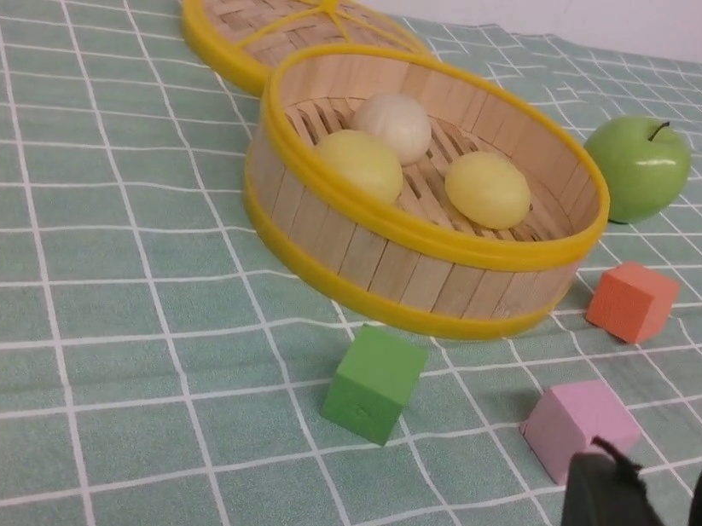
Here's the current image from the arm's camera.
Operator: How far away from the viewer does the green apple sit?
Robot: 21.2 inches
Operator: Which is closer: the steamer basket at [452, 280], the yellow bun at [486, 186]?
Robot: The steamer basket
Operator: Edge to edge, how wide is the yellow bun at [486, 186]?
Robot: 2.2 inches
